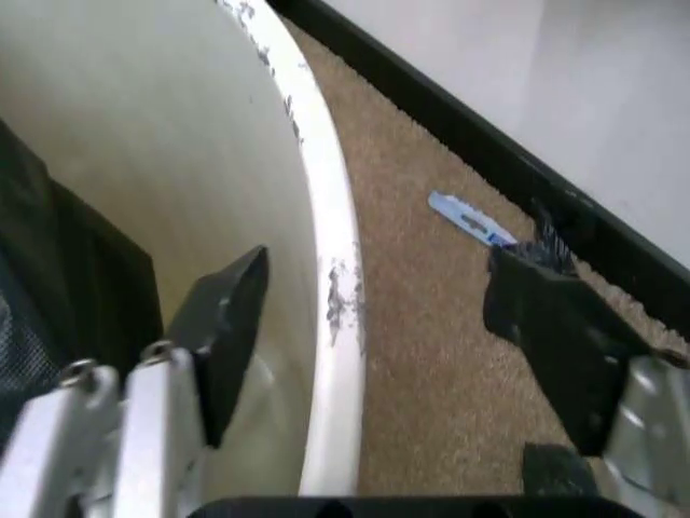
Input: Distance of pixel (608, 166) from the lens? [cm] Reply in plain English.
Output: The camera is 30.2 cm from pixel (608, 166).
